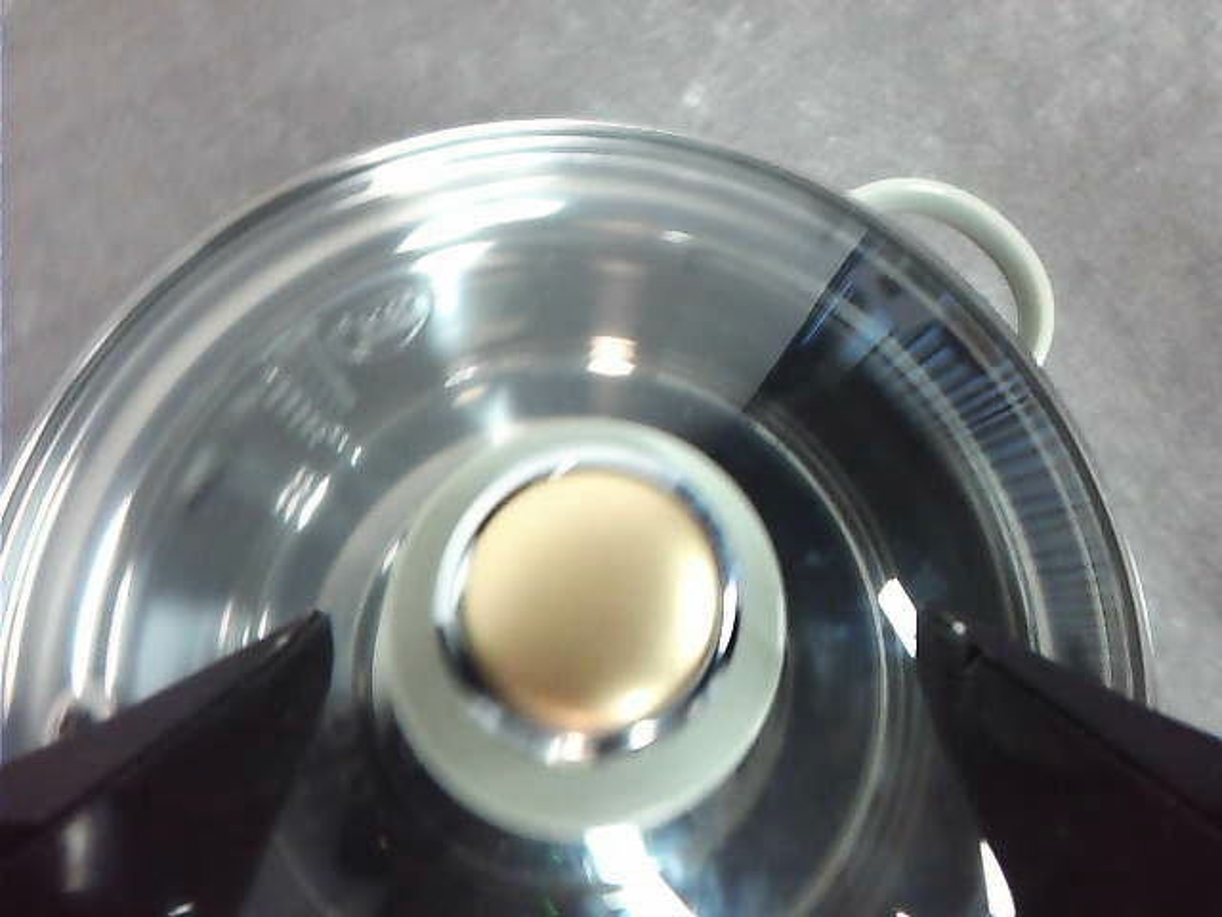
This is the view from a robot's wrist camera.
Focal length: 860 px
What's the actual width across the knob (centimetres)?
3.9 cm.
